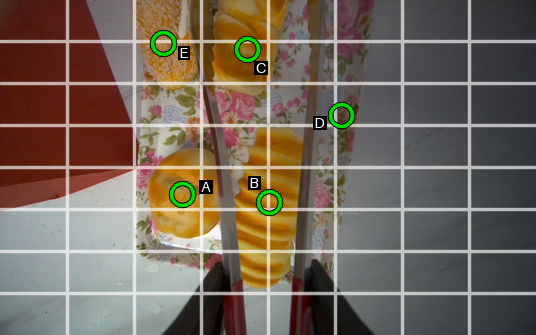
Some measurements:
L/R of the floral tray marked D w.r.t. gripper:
Right.
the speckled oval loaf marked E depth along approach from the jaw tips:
0.115 metres.
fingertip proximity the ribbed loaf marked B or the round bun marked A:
The ribbed loaf.
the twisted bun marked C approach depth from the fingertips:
0.110 metres.
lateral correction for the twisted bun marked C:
Left.
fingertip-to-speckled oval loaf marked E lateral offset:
Left: 0.085 metres.
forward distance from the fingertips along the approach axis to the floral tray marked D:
0.134 metres.
